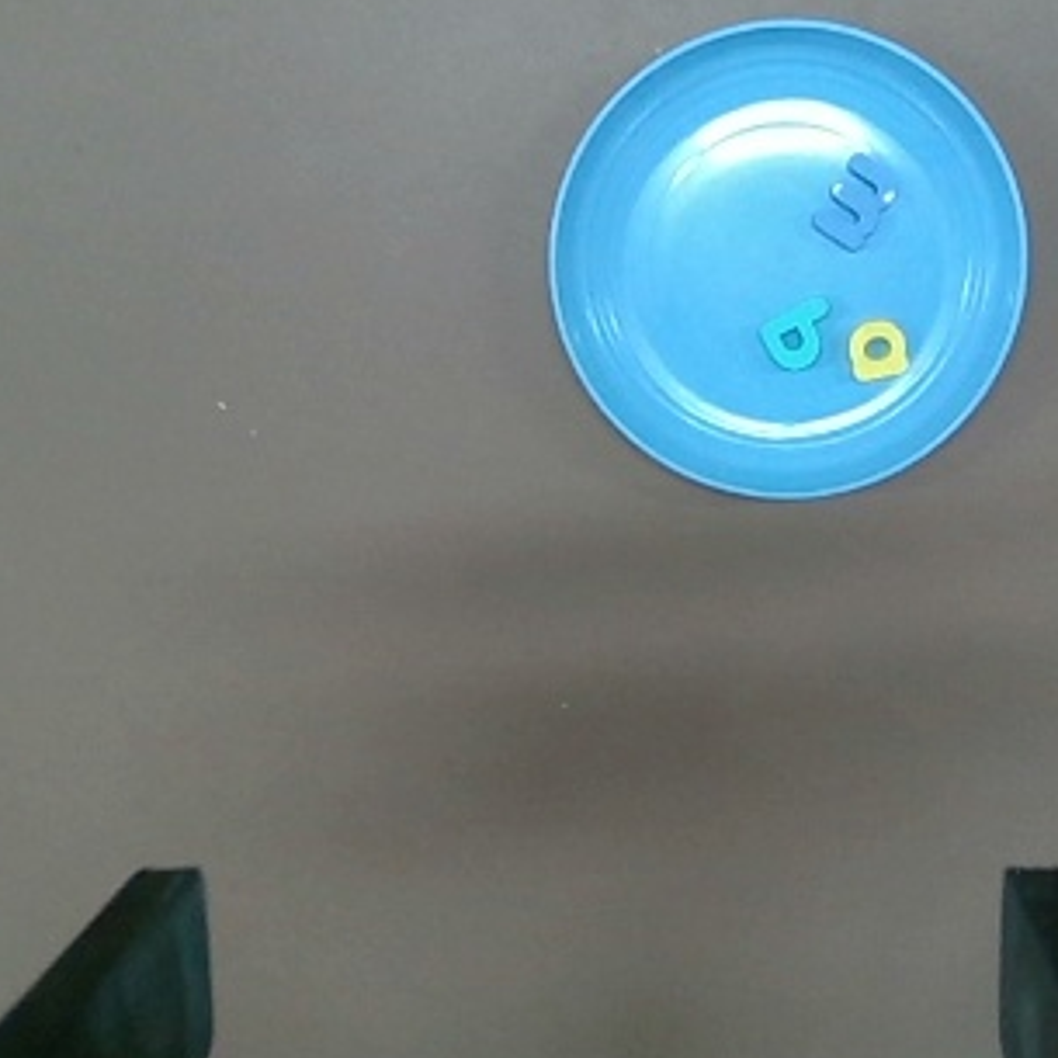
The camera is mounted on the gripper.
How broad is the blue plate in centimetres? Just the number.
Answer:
19.7
